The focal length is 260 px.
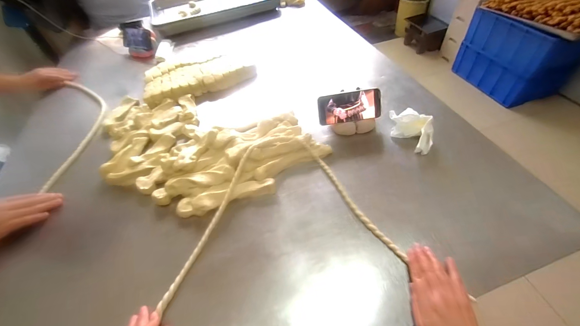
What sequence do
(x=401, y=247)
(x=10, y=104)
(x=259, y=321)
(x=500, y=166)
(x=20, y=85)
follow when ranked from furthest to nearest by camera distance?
1. (x=10, y=104)
2. (x=20, y=85)
3. (x=500, y=166)
4. (x=401, y=247)
5. (x=259, y=321)

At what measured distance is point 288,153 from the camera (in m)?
0.600

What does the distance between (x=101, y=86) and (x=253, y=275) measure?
91.8 cm

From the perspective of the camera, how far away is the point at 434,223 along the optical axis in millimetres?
489

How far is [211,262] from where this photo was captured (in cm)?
45.7

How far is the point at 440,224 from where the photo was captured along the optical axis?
0.488 metres

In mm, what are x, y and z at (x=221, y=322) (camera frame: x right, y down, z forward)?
(-107, 247, 409)

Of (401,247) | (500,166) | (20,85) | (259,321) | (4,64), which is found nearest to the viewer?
(259,321)

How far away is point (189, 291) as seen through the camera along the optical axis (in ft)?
1.424

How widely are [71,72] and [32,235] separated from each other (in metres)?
0.709

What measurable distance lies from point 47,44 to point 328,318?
1.751 m

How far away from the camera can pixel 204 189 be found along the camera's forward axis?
1.866 ft

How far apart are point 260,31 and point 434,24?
165.2 centimetres

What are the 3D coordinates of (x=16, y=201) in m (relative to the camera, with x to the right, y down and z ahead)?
(-0.544, 0.077, 0.524)

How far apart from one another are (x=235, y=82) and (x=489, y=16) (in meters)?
1.756

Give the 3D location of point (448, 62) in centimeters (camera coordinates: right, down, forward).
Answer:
(124.3, -79.2, 200.4)

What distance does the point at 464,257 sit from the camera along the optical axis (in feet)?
1.470

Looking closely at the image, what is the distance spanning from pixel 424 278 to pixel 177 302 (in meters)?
0.397

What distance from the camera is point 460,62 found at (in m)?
1.904

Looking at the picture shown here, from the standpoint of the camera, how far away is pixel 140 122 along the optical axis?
0.723 meters

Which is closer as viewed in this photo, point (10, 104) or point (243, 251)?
point (243, 251)

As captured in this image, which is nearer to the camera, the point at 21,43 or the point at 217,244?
the point at 217,244
